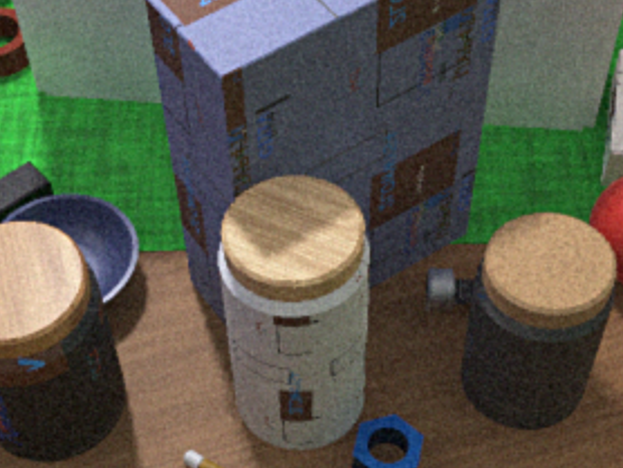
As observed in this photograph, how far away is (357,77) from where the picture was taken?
54.3 cm

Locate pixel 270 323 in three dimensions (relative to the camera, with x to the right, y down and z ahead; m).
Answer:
(-0.018, 0.039, 0.525)

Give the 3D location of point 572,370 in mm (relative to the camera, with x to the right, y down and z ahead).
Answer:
(123, 65, 580)

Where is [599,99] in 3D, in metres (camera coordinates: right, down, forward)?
(0.168, -0.078, 0.736)

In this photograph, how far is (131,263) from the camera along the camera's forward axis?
0.665 meters

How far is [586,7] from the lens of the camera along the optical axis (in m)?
0.680

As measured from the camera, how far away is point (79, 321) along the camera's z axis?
548 mm

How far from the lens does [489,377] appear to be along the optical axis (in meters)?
0.596

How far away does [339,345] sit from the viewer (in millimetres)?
548

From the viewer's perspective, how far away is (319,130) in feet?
1.814

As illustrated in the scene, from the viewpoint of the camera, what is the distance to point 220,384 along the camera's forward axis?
644 mm

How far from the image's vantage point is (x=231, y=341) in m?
0.568
